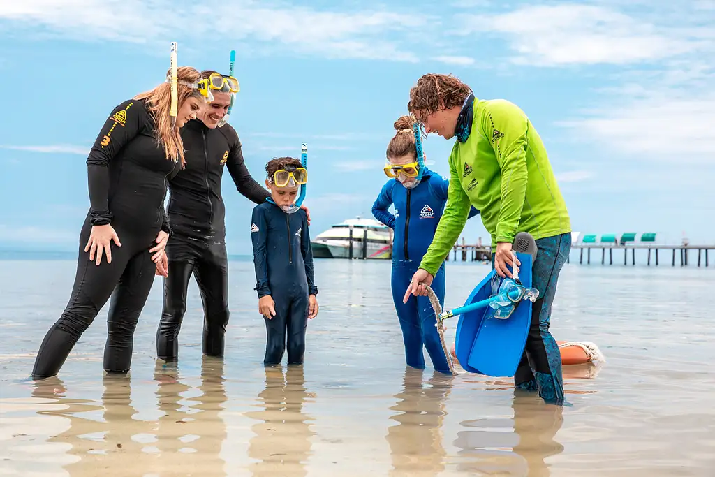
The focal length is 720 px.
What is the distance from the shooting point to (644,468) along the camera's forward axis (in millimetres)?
2969

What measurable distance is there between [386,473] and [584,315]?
8830 mm

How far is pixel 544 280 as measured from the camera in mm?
3924

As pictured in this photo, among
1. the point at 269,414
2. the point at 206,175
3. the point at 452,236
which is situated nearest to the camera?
the point at 269,414

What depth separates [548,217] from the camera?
12.9ft

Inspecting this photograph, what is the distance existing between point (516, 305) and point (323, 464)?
1504 mm

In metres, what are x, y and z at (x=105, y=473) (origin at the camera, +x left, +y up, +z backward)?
(0.96, -0.89, -2.75)

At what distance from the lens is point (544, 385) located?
162 inches

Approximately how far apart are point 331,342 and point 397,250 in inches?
93.9

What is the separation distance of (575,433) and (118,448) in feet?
7.00

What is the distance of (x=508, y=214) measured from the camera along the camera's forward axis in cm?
382

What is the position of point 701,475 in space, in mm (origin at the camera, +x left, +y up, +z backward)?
(-1375, -949, -2893)

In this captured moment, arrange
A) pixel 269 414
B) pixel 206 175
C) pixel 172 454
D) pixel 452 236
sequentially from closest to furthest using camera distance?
pixel 172 454, pixel 269 414, pixel 452 236, pixel 206 175

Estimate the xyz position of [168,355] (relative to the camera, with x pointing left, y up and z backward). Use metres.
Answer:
(1.49, -0.92, -5.70)

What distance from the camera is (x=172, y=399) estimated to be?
165 inches

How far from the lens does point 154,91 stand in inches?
177

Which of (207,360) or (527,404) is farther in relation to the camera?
(207,360)

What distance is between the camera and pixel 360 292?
17.1m

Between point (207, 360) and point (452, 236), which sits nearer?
point (452, 236)

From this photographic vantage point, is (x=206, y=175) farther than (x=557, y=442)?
Yes

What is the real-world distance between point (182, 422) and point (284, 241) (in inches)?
85.2

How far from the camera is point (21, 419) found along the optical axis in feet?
11.7

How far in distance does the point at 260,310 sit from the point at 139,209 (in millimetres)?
1319
